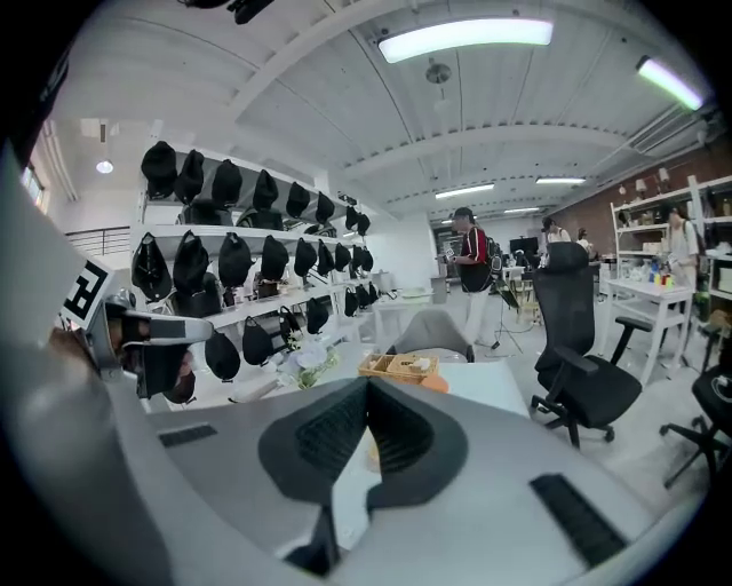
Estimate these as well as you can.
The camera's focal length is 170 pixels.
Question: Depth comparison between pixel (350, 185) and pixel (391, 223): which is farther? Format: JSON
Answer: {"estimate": "pixel (391, 223)"}

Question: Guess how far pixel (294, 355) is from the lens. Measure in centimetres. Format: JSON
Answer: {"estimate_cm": 39}

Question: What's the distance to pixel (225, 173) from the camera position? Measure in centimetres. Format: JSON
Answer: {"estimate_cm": 59}

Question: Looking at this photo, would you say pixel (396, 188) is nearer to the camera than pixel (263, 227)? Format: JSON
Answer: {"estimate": false}

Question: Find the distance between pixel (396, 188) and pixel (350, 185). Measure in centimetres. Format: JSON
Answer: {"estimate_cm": 126}

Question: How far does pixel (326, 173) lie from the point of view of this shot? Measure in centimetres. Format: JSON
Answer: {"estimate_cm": 222}

